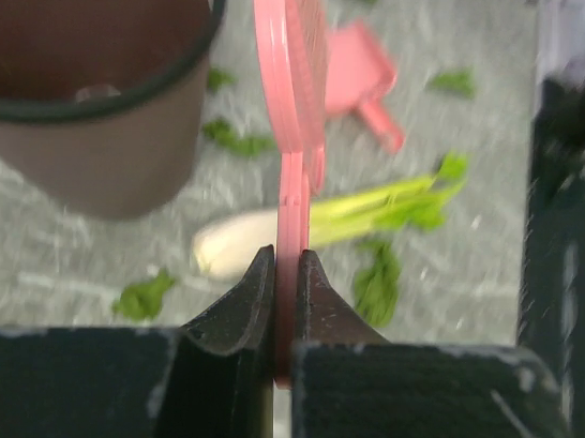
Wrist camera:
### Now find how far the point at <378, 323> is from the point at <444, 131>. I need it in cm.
They're about 28.1 cm apart.

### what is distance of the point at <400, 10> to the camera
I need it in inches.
I'd say 23.8 in.

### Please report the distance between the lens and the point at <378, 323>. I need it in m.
The depth is 0.447 m.

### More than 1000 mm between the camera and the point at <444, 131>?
no

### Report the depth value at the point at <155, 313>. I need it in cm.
41.2 cm or so.

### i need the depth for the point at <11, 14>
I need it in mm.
Looks like 328 mm.

